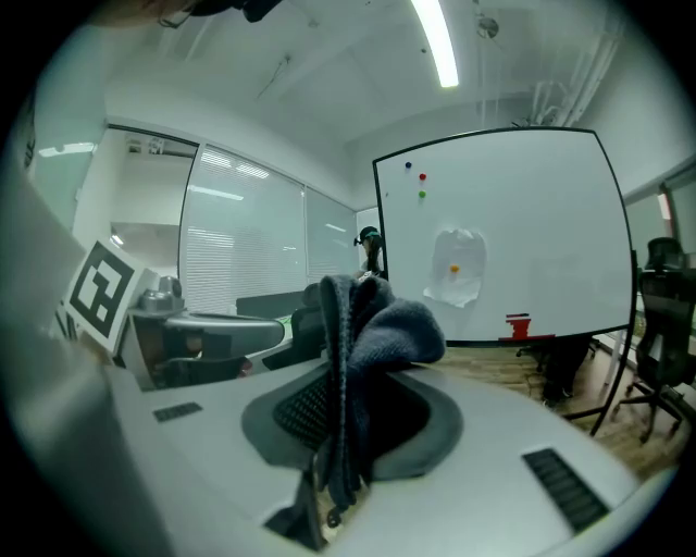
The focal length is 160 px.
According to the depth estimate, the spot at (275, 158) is 5.0 feet from the camera.
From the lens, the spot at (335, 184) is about 8.0 feet away.
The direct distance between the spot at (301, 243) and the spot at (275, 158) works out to 3.5 feet.
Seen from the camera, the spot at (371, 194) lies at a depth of 8.9 feet.
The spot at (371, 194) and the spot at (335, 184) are 2.2 feet apart.
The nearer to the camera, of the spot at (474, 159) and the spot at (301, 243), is the spot at (474, 159).
